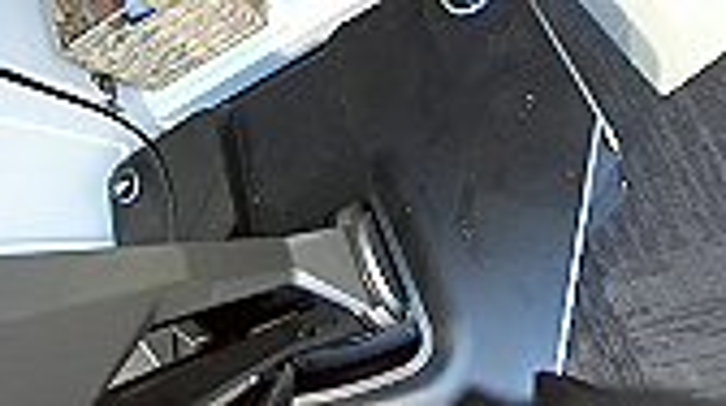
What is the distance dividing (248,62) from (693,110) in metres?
0.765

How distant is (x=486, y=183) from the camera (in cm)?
38.5

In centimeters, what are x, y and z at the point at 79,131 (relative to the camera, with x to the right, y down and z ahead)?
(-47.6, -13.1, 65.6)

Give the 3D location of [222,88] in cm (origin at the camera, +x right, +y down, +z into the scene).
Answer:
(-27.3, -24.8, 79.1)

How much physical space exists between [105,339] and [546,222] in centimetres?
35.6

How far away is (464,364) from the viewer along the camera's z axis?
0.365 meters

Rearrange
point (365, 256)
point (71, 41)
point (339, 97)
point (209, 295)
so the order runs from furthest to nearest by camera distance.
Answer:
point (71, 41)
point (339, 97)
point (365, 256)
point (209, 295)

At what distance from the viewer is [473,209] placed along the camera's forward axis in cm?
38.6

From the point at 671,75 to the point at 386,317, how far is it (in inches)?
20.23

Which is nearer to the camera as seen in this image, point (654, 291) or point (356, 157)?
point (356, 157)

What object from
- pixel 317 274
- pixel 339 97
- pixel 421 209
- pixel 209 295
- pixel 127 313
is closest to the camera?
pixel 127 313

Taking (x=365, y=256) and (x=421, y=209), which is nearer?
(x=365, y=256)

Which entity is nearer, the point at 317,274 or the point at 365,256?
the point at 317,274

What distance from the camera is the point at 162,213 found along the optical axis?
547 mm

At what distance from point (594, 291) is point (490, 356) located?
1.181ft

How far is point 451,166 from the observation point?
402 millimetres

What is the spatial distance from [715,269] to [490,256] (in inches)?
17.61

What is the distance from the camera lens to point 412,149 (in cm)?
42.1

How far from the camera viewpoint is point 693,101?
22.62 inches

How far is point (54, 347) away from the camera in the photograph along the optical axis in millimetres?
115

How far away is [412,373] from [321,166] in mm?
268

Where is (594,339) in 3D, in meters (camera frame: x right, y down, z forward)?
(0.390, 0.214, 0.605)

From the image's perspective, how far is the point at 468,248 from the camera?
1.250 ft
